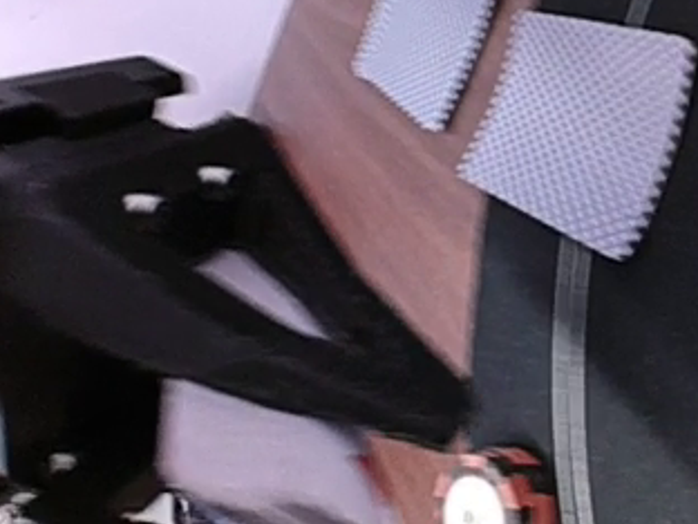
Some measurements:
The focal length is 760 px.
Seen from the camera, pixel (x=683, y=52) lies at a depth of 17.7 cm.
By my estimate, pixel (x=119, y=276) is 11.3 cm from the camera.
Straight-line distance, pixel (x=667, y=211) to pixel (x=119, y=276): 13.5 cm.
Pixel (x=379, y=68) sits 34.4 cm from the camera.
The z-distance from the camera to pixel (x=667, y=211) is 18.0 cm.
Seen from the camera, pixel (x=294, y=117) lies at a depth of 45.0 cm.
In camera coordinates, pixel (x=663, y=240) has a depth of 18.1 cm.
In this image, the depth of pixel (x=589, y=516) is roughly 19.0 cm.
